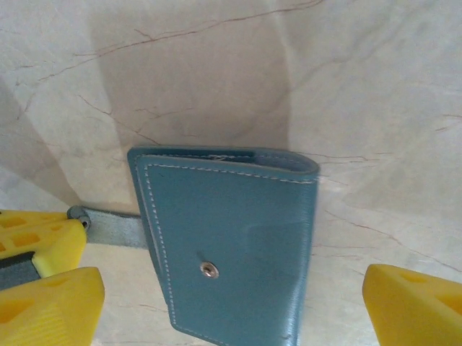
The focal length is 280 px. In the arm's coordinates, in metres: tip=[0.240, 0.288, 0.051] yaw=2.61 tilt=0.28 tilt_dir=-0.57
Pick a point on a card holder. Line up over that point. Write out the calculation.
Card holder: pixel (227, 213)
Where the gripper would land: (246, 241)
Offset right in the image ≈ -0.007 m
Offset up in the image ≈ 0.012 m
Image right, in the arm's axes = (cos(yaw), sin(yaw)) = (cos(2.61), sin(2.61)) = (-0.862, 0.507)
Image up, in the arm's axes = (-sin(yaw), cos(yaw)) = (-0.507, -0.862)
Move = offset right * image right + offset up * image up = -0.007 * (-0.862, 0.507) + 0.012 * (-0.507, -0.862) = (0.000, -0.014) m
Goal = tip + move = (0.240, 0.288) + (0.000, -0.014) = (0.240, 0.274) m
Distance to move = sqrt(0.000^2 + (-0.014)^2) = 0.014 m
Lined up to begin with (within 0.02 m)? 0.014 < 0.02, so yes
